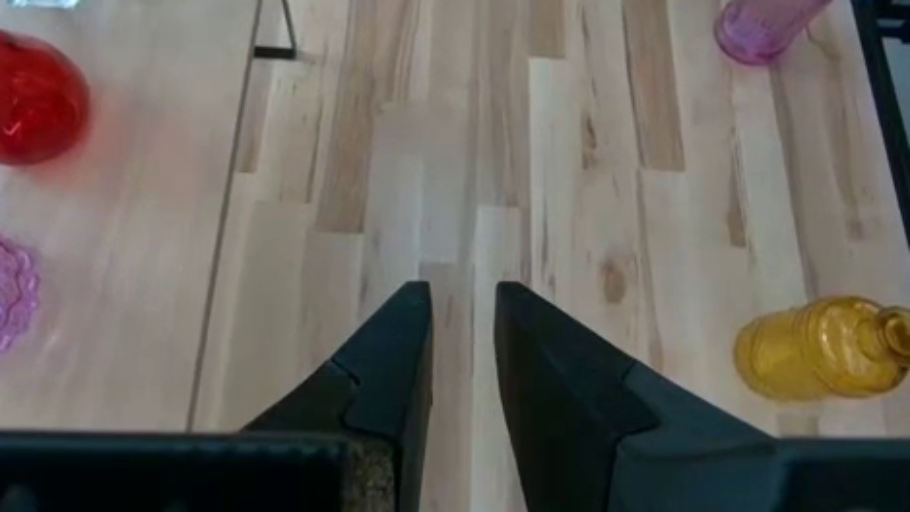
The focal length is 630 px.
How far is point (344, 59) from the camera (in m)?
0.55
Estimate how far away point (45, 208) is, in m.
0.34
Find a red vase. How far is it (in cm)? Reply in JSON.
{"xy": [10, 86], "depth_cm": 30.6}
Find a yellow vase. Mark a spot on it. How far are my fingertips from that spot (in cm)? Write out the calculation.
Where the fingertips would meet: at (471, 311), depth ≈ 11.0 cm
Yellow vase: at (839, 348), depth ≈ 38.3 cm
Ahead = object depth − fingertip depth = 38.3 − 11.0 = 27.3 cm
Right of the fingertips ≈ 25.2 cm
Down from the fingertips ≈ 7.1 cm
Total distance = √(ahead² + right² + down²) = √(27.3² + 25.2² + 7.1²) = 37.8 cm
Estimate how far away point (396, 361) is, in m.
0.07
